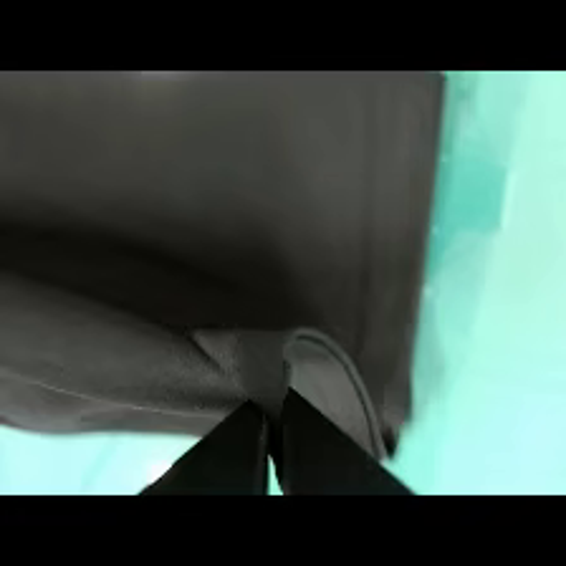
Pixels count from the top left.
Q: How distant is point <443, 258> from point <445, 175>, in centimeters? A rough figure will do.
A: 4 centimeters
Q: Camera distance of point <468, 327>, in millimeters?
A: 250 millimeters
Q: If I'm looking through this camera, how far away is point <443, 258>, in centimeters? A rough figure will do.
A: 24 centimeters
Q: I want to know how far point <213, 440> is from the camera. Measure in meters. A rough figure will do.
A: 0.13 meters
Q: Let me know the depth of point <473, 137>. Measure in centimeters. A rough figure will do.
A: 22 centimeters
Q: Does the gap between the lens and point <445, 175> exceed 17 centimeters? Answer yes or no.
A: Yes
